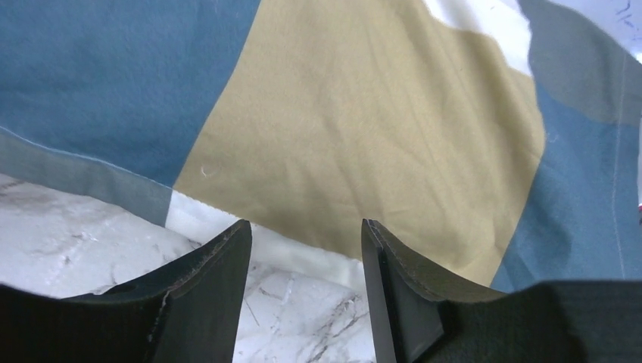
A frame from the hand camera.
How distant is the pillowcase seen at (364, 128) from the gripper fingertips? Tell me briefly.
=> The pillowcase seen at (364, 128) is 6.6 centimeters away.
